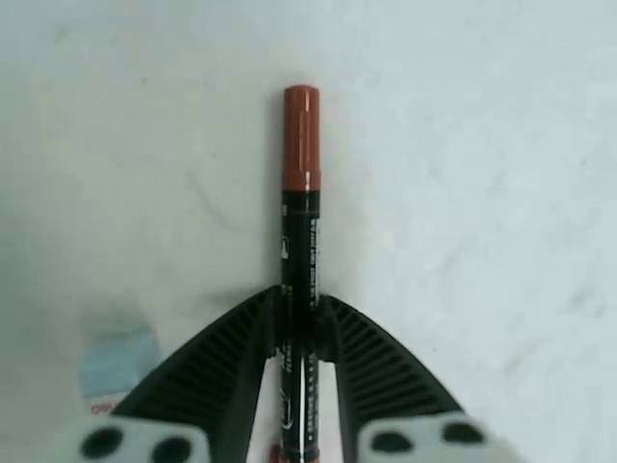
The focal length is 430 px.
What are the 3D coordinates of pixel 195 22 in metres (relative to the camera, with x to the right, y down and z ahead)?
(-0.033, -0.057, 0.119)

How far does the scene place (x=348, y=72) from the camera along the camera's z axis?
12.4cm

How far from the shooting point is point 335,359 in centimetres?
10.6

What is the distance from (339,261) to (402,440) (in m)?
0.067

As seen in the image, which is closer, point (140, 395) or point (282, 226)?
point (140, 395)

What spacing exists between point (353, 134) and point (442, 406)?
0.254ft

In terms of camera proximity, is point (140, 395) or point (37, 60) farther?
point (37, 60)

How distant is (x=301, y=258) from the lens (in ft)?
0.401

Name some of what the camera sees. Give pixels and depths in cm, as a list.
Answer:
- pen [300,193]: 12.4 cm

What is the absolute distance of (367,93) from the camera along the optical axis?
126 millimetres

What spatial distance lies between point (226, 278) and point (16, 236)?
0.205 ft

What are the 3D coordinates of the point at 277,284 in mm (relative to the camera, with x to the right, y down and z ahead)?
(-13, 17, 137)

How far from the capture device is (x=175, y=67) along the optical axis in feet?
0.398

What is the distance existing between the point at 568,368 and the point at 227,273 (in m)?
0.119

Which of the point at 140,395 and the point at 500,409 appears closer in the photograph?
the point at 140,395

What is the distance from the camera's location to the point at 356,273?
13.7 cm

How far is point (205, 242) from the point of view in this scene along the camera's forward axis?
13.3 centimetres

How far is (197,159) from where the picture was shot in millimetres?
127
